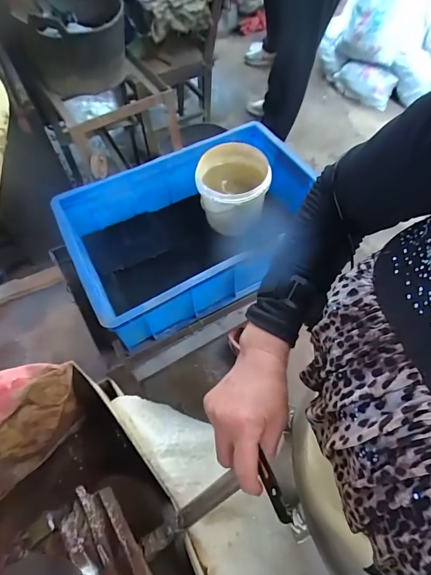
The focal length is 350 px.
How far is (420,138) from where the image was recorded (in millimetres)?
266

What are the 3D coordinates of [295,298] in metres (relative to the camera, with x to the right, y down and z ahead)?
(0.085, 0.011, 0.374)

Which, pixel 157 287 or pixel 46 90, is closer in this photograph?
pixel 157 287

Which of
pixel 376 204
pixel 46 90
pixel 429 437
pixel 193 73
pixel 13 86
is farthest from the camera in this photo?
pixel 193 73

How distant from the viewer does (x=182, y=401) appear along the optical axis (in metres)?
1.29

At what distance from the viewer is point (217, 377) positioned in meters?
1.35

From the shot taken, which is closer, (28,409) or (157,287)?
(28,409)

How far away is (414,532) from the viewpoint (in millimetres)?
206

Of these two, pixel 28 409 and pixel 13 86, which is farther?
pixel 13 86

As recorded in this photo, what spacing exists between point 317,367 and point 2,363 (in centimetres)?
139.5

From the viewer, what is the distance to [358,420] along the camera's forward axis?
0.25 m

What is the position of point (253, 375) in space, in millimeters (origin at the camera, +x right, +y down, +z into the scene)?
(38, 88, 353)

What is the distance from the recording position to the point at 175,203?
895 mm

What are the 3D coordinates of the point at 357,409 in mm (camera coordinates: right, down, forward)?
(102, 88, 254)

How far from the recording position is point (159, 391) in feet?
4.08

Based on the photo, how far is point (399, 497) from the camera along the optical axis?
21.5 centimetres

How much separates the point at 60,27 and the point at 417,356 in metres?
1.26

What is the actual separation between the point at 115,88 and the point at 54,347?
1044mm

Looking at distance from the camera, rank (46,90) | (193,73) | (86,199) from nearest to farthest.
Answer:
(86,199) → (46,90) → (193,73)

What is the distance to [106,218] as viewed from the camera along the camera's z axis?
81.9cm

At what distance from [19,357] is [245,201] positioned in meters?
1.12

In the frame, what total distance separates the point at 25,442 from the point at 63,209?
0.46m

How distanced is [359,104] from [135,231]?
2187mm
